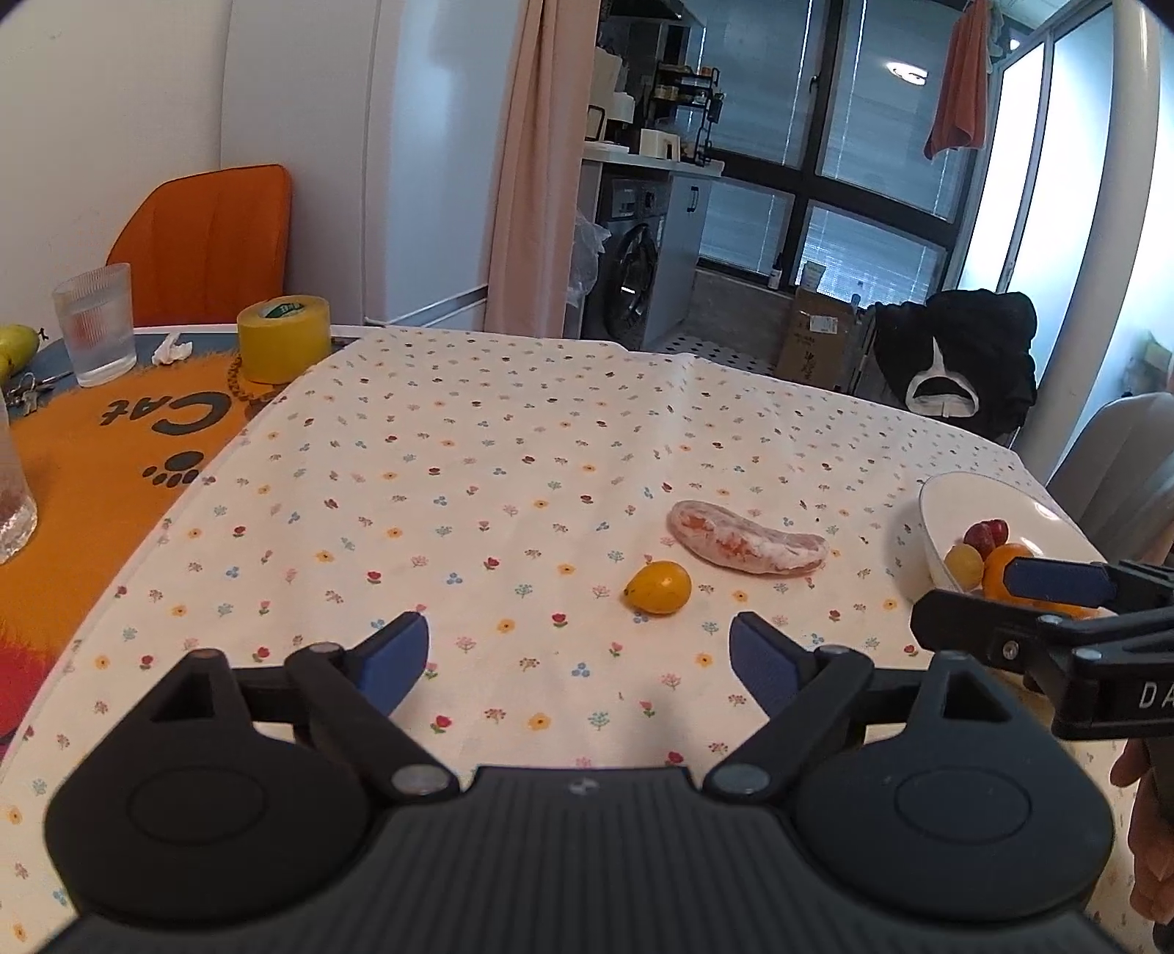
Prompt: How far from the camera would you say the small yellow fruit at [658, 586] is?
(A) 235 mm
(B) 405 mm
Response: A

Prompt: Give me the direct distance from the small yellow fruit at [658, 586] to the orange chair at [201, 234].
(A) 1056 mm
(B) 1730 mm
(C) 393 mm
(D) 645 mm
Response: A

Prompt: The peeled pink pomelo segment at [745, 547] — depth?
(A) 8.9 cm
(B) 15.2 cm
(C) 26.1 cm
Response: C

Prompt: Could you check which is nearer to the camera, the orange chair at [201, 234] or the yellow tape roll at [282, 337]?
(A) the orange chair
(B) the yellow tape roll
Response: B

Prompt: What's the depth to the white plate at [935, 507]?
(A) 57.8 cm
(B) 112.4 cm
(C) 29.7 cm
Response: C

